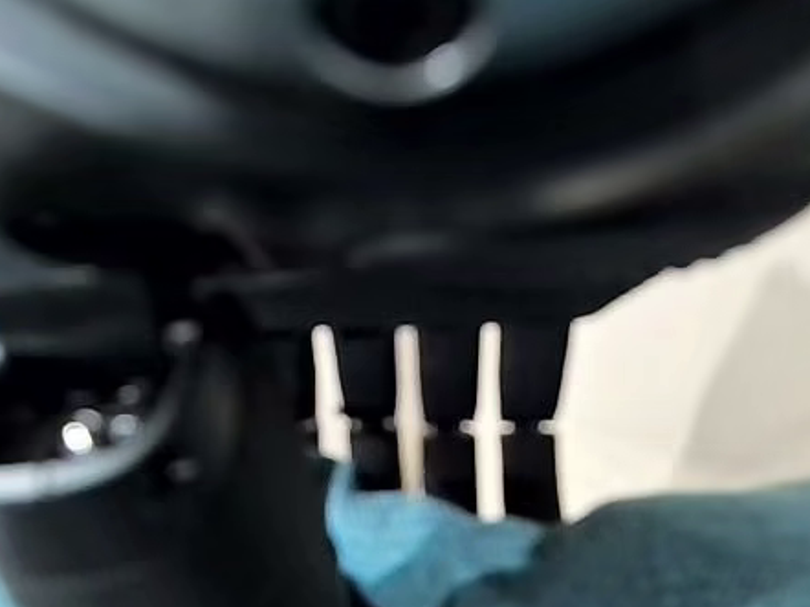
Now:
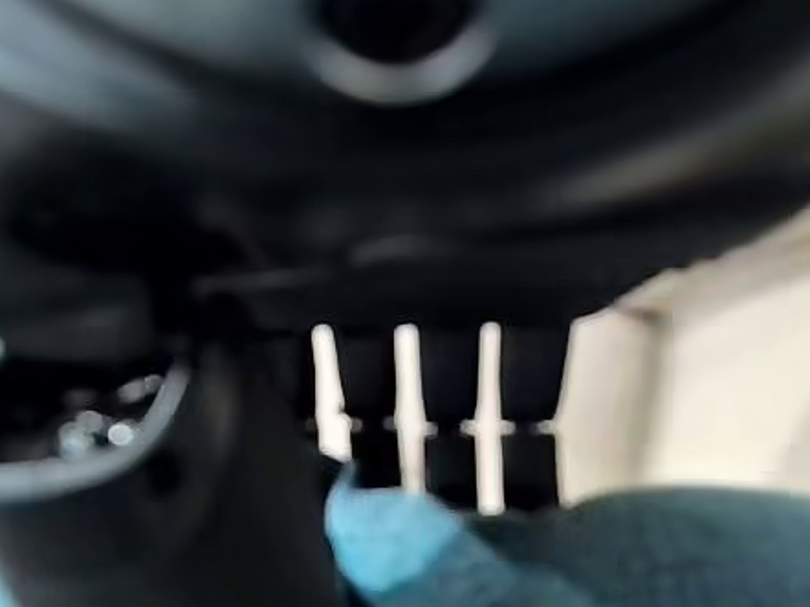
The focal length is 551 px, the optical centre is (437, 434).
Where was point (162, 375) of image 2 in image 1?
on the gripper
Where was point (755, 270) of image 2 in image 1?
hidden
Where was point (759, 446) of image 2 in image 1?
hidden
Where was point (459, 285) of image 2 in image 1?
on the gripper
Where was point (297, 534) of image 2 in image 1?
on the gripper
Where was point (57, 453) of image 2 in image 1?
on the gripper
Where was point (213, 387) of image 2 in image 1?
on the gripper
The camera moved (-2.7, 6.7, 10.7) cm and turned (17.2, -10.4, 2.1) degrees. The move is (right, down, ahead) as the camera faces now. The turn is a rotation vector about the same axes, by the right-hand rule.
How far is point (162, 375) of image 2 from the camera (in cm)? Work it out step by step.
Match in image 1: it moves with the camera, so can't triangulate
Estimated depth ≈ 6.9 cm
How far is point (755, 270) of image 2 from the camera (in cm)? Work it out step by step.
Match in image 1: hidden, so can't triangulate
Estimated depth ≈ 39.9 cm
